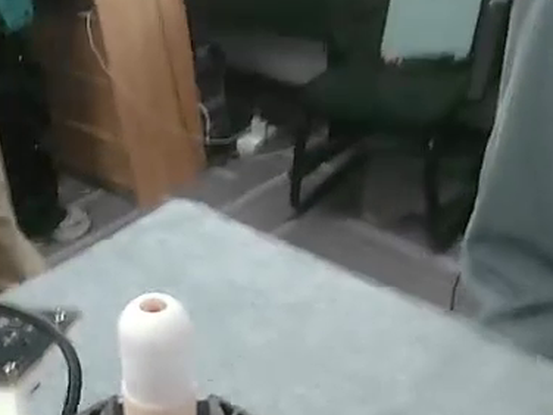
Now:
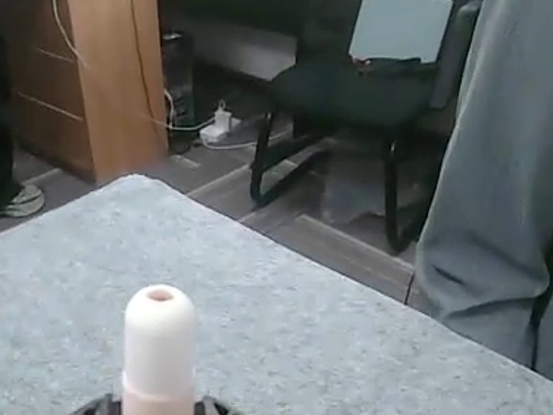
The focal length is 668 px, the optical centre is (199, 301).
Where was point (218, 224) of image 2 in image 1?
[260, 243]
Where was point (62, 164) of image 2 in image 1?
[103, 183]
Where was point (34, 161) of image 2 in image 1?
[77, 183]
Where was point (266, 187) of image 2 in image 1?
[306, 193]
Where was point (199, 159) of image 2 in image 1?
[237, 170]
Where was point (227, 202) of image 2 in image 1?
[267, 210]
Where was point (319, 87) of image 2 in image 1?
[352, 91]
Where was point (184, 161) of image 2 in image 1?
[223, 172]
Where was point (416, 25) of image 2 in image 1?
[447, 20]
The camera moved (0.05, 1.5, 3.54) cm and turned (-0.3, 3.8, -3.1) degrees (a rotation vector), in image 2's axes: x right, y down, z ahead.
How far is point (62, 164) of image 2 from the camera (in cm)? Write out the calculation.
In image 1: (103, 183)
Lens distortion: small
Corrected for the turn = (103, 183) rotated by (0.3, -3.8, 3.1) degrees = (64, 172)
Shift in y = 172 - 164 = 8 px, too small to triangulate
Depth by eye ≈ 192.6 cm
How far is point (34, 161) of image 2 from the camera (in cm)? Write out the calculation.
In image 1: (77, 183)
Lens distortion: small
Corrected for the turn = (77, 183) rotated by (0.3, -3.8, 3.1) degrees = (37, 170)
Shift in y = 170 - 161 = 9 px, too small to triangulate
Depth by eye ≈ 199.2 cm
